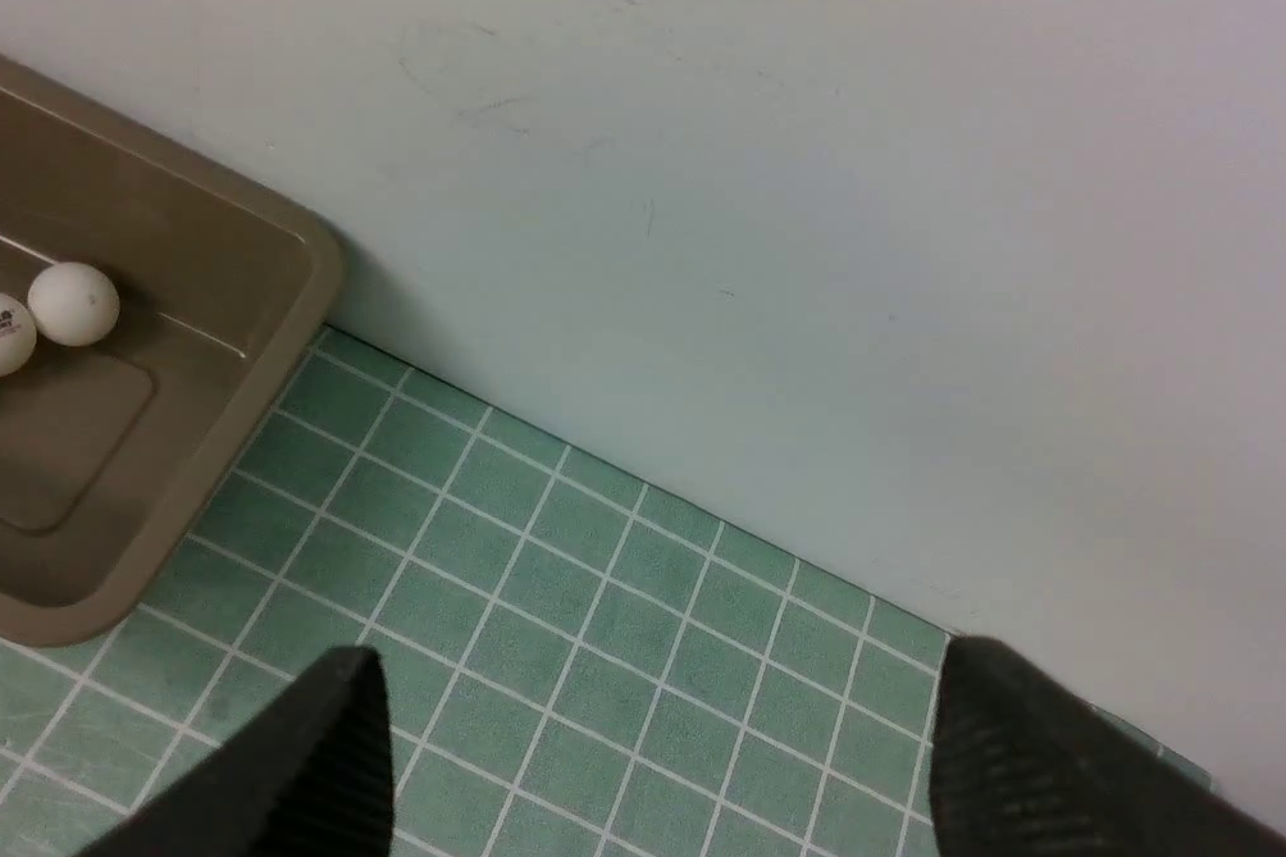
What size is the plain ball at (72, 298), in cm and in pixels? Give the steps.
Actual span ≈ 4.0 cm
Edge pixels: (58, 264), (91, 344)
Span in pixels = √((91 − 58)² + (344 − 264)²) = 87 px
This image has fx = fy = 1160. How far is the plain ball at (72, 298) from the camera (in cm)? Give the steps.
Distance = focal length × actual span / span in pixels = 1160 × 4.0 / 87 = 53.3 cm
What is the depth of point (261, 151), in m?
0.537
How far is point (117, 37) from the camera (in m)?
0.509
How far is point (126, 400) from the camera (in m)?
0.567
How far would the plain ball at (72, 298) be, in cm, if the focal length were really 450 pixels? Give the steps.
Distance = focal length × actual span / span in pixels = 450 × 4.0 / 87 = 20.7 cm
